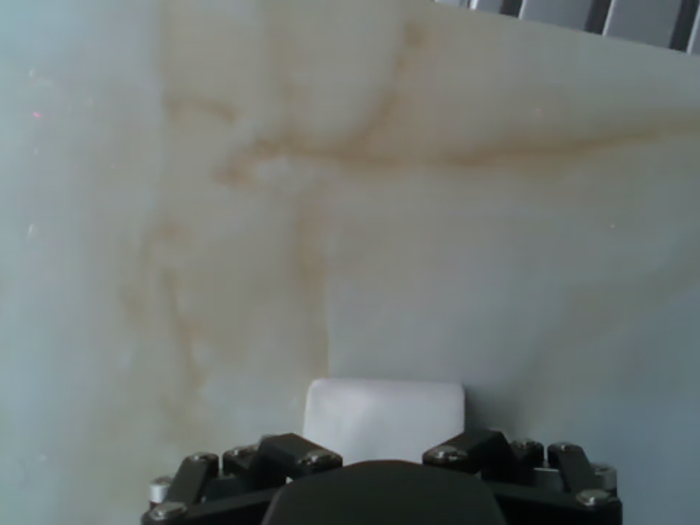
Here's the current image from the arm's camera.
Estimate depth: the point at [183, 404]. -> Approximately 31.7 cm.
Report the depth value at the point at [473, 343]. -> I'd say 30.5 cm.
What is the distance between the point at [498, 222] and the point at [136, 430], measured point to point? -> Straight line: 19.6 cm.
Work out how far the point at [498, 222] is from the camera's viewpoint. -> Around 30.3 cm.
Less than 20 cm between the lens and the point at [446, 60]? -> no
